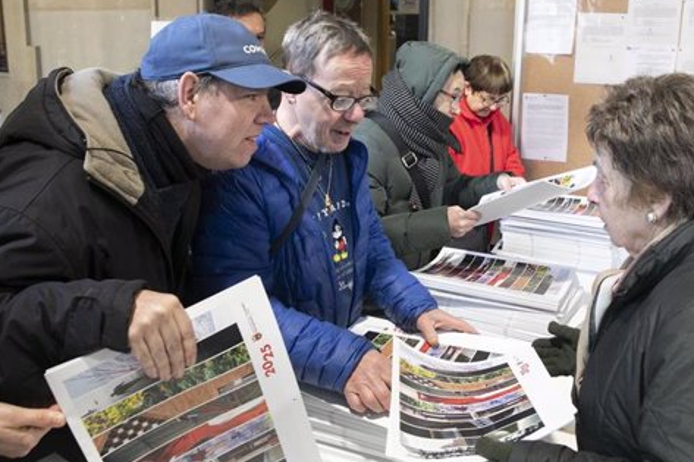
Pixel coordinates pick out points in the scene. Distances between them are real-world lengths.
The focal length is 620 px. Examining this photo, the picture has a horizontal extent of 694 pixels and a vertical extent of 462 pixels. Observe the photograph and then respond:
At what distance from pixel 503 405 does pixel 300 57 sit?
3.17 ft

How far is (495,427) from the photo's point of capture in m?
1.10

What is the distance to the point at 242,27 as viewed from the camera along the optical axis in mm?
1204

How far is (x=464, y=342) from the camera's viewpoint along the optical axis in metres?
1.45

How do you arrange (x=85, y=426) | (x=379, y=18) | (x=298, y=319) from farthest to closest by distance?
(x=379, y=18) > (x=298, y=319) > (x=85, y=426)

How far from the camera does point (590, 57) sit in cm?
317

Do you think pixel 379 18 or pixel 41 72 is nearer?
pixel 379 18

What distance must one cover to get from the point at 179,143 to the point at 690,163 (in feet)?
2.88

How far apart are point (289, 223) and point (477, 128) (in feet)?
6.23

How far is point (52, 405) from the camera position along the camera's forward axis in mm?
986

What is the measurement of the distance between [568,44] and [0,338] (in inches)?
121

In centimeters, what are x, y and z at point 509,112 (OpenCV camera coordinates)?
(96, -70, 354)

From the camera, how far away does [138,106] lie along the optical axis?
1128 millimetres

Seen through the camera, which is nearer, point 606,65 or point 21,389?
point 21,389

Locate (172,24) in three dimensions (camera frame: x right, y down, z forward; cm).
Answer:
(-32, -38, 117)

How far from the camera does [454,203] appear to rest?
2.72 metres

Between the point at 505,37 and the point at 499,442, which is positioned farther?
the point at 505,37

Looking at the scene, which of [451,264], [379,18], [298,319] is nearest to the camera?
[298,319]

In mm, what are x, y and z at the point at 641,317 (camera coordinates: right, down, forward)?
(469, 138, 953)

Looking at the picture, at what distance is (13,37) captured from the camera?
238 inches

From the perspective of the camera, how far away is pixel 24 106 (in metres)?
1.08

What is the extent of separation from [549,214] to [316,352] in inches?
56.6

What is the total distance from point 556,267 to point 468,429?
1000 mm
